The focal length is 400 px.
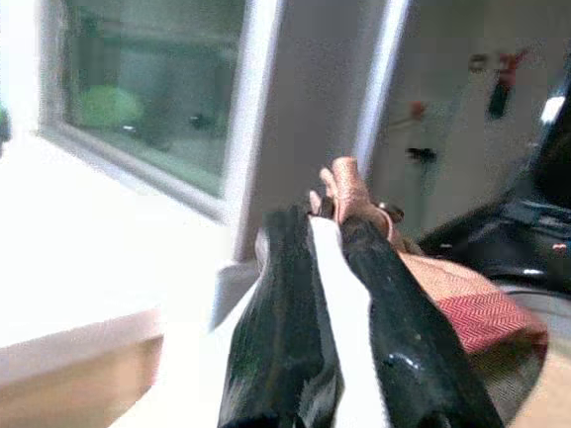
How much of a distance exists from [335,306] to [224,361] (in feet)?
0.07

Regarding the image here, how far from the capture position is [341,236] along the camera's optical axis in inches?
3.29

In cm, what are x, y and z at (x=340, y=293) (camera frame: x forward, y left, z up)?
(6.5, -0.9, -1.3)

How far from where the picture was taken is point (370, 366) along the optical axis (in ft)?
0.19

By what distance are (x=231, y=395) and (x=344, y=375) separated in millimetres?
17

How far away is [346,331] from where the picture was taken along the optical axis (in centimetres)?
6.1

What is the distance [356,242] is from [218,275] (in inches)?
11.48

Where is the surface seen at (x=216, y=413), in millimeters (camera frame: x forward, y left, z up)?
(61, 10, -30)

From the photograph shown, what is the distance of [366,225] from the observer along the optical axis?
87 millimetres

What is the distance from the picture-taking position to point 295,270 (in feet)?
0.23

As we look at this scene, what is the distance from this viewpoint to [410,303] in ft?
0.20

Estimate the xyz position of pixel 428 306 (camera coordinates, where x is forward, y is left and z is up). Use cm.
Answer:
(6.2, -2.2, -1.4)

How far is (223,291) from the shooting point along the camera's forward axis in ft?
1.19

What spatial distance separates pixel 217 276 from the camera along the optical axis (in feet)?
1.17

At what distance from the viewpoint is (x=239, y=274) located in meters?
0.36

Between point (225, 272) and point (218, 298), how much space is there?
0.084 feet
